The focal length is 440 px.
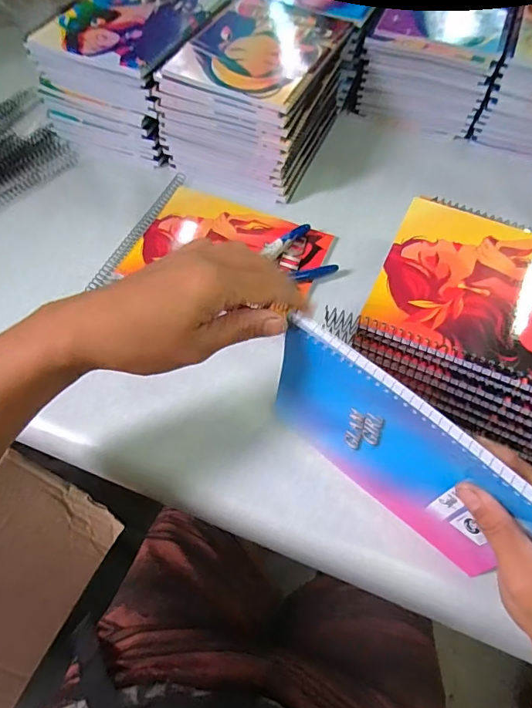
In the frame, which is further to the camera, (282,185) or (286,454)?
(282,185)

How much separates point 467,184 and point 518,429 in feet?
1.201

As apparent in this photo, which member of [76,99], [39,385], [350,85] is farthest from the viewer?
[350,85]

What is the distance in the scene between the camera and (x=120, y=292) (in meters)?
0.237

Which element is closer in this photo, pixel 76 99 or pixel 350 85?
pixel 76 99

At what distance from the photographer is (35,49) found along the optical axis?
1.619ft

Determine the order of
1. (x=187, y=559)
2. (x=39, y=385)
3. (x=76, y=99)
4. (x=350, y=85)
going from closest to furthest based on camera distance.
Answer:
(x=39, y=385) < (x=187, y=559) < (x=76, y=99) < (x=350, y=85)

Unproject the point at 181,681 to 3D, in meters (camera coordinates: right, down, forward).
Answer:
(-0.072, 0.276, 0.376)

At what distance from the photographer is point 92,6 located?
0.527 m

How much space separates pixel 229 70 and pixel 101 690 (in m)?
0.596

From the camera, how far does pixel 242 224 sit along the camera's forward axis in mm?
506

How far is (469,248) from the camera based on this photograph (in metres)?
0.362

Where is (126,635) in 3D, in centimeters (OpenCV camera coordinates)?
(-12.8, 25.8, 40.9)

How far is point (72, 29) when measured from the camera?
0.497 metres

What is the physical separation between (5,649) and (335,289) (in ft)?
1.705

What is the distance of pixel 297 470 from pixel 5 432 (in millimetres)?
216

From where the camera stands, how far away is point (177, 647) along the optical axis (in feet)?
1.313

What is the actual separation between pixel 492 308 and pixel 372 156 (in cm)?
34.2

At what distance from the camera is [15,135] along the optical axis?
0.568 metres

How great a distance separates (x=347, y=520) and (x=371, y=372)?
6.06 inches

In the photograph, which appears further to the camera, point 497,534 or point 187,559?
point 187,559

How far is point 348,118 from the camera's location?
0.617 metres

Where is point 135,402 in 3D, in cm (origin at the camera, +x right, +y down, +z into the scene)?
(-11.7, 4.4, 39.9)
